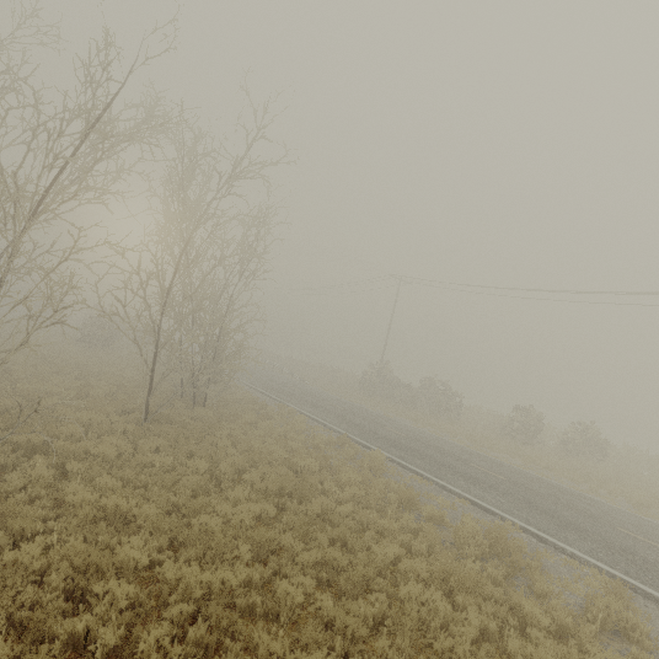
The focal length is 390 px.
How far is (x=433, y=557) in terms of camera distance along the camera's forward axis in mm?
8587

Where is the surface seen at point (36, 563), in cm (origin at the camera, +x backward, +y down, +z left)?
(-598, 354, 439)

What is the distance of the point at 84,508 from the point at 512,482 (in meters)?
14.8

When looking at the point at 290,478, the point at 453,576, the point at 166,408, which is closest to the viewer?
the point at 453,576

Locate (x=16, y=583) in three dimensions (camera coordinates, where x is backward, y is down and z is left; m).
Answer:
(-5.80, 3.72, 4.54)

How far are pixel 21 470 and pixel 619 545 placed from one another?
16132 millimetres

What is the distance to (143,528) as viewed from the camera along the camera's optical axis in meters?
7.82

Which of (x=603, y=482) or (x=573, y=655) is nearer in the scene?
(x=573, y=655)

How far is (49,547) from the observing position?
22.9 feet

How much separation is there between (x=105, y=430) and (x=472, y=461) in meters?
15.1

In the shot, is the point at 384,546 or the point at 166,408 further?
the point at 166,408

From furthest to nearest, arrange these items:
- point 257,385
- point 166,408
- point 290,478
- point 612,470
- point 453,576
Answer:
point 257,385 > point 612,470 > point 166,408 > point 290,478 > point 453,576

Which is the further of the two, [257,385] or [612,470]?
[257,385]

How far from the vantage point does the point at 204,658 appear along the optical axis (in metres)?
5.29

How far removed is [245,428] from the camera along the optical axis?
1626cm

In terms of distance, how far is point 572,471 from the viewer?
19391mm

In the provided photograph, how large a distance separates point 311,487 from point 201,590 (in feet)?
19.6

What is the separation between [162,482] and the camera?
9581 millimetres

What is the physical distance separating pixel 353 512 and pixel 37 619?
7.23 m

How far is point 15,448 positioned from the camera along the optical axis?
10.6 m
